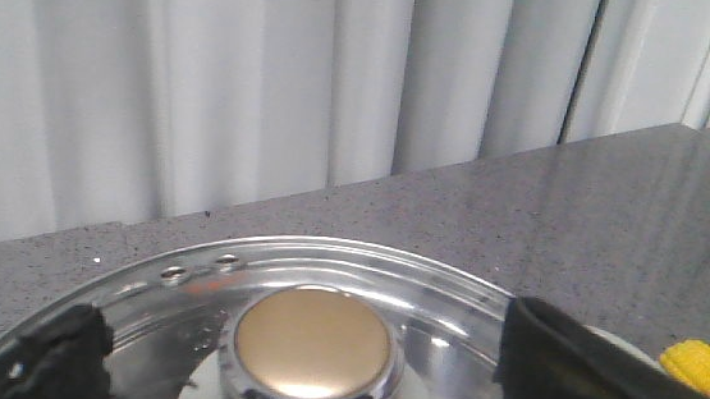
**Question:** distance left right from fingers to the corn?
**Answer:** 23.4 cm to the right

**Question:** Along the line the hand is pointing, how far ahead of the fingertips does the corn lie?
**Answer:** 22.3 cm

